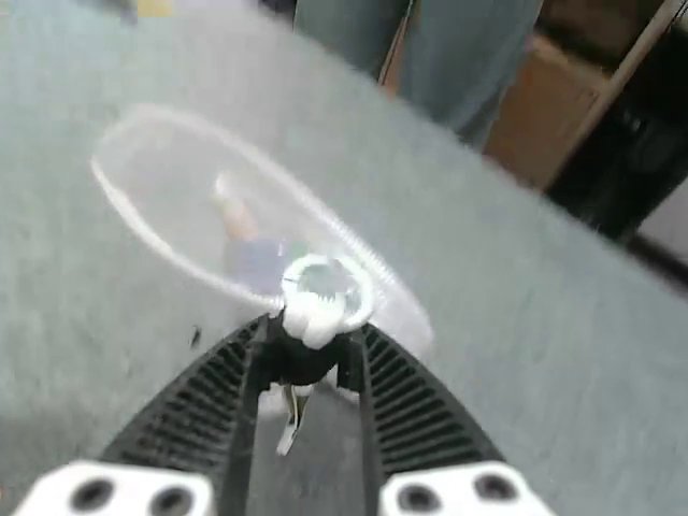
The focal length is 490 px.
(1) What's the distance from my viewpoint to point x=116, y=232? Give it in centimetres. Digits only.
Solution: 34.8
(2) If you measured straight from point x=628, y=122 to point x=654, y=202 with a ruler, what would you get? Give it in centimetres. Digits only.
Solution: 27.5
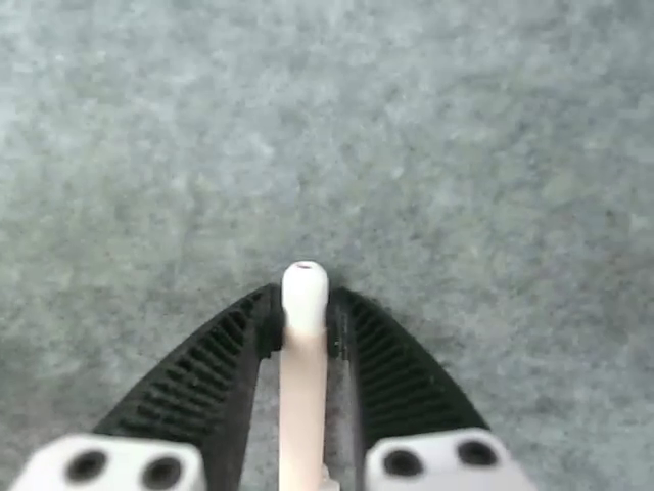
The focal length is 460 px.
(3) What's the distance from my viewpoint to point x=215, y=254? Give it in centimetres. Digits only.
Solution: 13.8
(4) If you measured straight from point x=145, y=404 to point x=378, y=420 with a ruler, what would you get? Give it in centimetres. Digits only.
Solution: 4.5
